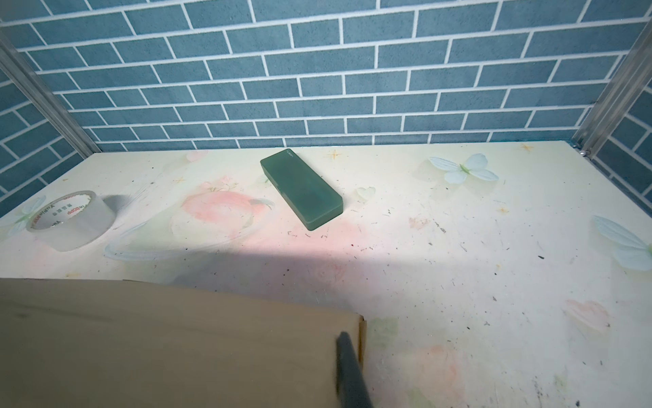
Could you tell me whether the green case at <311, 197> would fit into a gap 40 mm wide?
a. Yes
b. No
b
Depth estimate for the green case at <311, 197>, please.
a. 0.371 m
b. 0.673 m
a
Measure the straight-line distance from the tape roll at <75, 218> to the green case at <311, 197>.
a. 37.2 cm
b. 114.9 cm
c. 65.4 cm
a
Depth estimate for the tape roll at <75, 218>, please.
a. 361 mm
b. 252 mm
a
